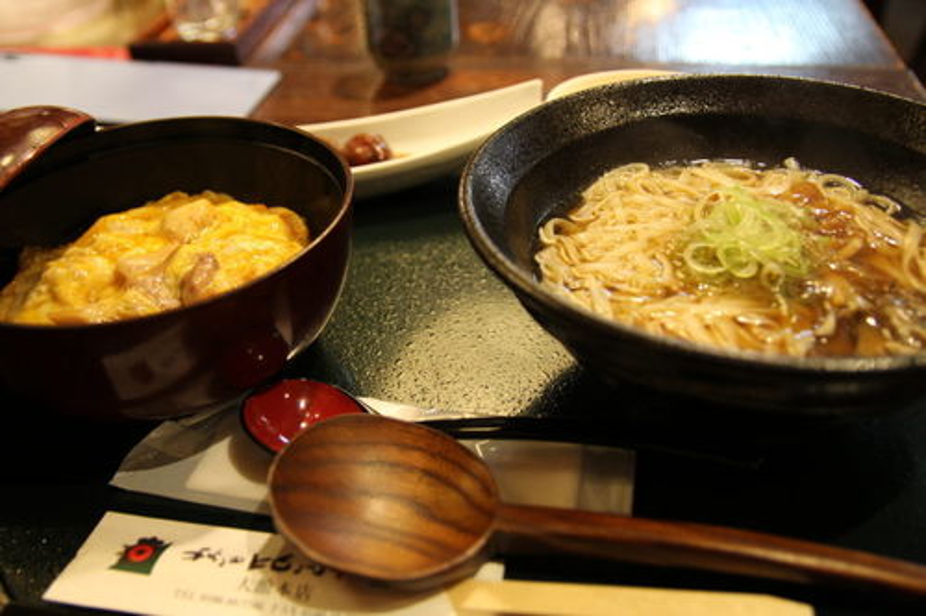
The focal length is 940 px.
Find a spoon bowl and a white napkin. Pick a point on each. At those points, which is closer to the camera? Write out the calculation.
Spoon bowl: at (384, 500), depth ≈ 25.0 cm
White napkin: at (245, 468), depth ≈ 27.8 cm
Compare the depths: 25.0 < 27.8
Closer to the camera: spoon bowl
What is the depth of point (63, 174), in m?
0.34
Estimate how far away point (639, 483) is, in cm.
27.0
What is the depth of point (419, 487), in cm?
25.3
